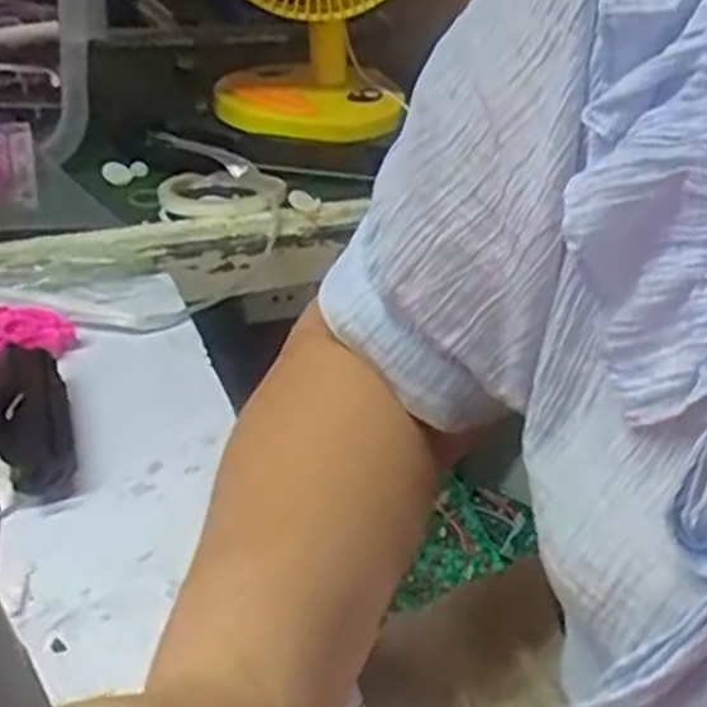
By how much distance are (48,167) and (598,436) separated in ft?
1.973

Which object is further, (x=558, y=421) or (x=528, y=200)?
(x=558, y=421)

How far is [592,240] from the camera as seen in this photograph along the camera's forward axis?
25.5 centimetres

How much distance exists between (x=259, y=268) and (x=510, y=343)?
1.241 ft

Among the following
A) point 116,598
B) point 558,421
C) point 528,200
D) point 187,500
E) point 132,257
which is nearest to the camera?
point 528,200

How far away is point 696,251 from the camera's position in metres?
0.245

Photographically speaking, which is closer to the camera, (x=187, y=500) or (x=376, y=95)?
(x=187, y=500)

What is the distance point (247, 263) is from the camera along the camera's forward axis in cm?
67.3

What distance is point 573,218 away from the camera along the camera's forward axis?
256mm

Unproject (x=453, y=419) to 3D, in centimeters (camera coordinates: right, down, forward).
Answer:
(4.0, 2.6, 36.5)

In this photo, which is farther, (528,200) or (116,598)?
(116,598)

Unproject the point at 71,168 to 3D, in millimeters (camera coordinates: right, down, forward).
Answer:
(-239, -158, 787)

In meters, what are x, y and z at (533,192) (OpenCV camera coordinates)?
(0.058, -0.052, 0.289)

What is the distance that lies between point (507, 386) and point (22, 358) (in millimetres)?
295

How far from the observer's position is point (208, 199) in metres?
0.728

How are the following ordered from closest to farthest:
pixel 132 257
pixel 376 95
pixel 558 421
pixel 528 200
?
pixel 528 200 < pixel 558 421 < pixel 132 257 < pixel 376 95

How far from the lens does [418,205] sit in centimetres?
32.2

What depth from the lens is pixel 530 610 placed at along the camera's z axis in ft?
1.535

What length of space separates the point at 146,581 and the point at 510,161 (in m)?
0.255

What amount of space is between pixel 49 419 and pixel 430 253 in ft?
0.831

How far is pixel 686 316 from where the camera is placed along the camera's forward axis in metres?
0.250

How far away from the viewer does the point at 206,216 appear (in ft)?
2.302

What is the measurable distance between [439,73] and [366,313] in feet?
0.317
